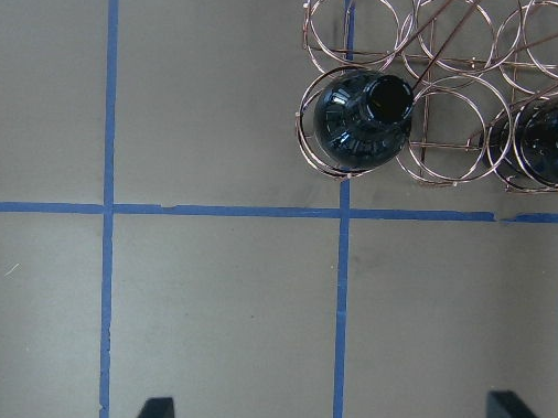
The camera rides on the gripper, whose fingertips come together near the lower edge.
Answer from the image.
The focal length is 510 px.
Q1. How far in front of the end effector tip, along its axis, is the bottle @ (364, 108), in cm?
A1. Roughly 12 cm.

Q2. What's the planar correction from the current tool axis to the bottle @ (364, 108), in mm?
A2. Right by 28 mm, up by 107 mm.

